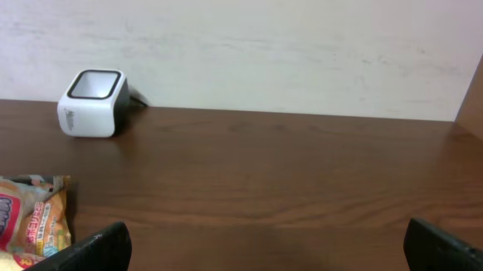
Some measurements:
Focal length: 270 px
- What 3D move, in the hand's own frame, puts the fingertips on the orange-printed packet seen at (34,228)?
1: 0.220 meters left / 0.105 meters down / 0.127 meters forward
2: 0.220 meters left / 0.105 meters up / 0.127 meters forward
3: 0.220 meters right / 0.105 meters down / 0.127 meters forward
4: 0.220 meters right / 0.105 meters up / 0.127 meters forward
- 1
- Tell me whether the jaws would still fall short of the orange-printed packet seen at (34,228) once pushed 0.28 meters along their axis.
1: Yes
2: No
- 2
